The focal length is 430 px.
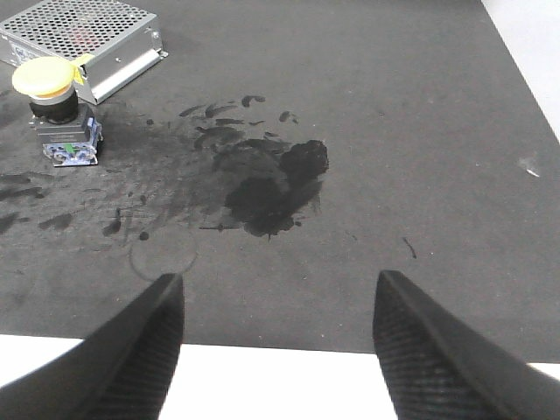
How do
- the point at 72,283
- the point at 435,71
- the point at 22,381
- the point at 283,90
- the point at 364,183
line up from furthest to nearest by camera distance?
1. the point at 435,71
2. the point at 283,90
3. the point at 364,183
4. the point at 72,283
5. the point at 22,381

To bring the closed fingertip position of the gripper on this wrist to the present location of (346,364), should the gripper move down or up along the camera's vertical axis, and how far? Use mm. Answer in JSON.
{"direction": "down", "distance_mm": 57}

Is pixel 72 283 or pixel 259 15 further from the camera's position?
pixel 259 15

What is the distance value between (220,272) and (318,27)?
0.320 metres

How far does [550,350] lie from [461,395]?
0.238 meters

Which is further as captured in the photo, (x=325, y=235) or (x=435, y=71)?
(x=435, y=71)

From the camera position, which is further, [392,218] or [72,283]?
[392,218]

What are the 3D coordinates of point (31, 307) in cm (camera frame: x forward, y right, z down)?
(26.5, -15.0, 6.7)

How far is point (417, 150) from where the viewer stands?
1.191ft

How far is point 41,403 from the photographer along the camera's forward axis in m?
0.062

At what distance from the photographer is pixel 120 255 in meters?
0.289

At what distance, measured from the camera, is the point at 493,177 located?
1.135ft

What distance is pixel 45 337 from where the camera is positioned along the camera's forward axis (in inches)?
9.97

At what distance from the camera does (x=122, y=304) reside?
0.268m

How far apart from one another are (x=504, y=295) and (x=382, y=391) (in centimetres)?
11.7

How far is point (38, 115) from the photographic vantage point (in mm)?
304

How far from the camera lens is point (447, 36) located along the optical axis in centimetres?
47.7

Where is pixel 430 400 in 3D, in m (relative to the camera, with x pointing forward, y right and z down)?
(0.084, 0.029, 0.039)

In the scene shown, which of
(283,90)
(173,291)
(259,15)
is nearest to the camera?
(173,291)

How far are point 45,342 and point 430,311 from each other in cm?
21.3

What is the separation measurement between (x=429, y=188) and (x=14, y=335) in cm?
29.6

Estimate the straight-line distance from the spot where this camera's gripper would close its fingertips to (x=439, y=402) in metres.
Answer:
0.051

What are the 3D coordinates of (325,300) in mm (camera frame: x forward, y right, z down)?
(274, 29, 66)

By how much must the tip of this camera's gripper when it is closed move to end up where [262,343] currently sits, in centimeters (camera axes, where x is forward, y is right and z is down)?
(13.5, -1.0, 5.6)

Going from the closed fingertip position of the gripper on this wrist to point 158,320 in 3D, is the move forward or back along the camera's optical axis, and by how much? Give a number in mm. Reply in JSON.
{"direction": "back", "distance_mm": 25}

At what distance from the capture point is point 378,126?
0.380 m

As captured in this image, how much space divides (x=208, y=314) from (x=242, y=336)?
25 mm
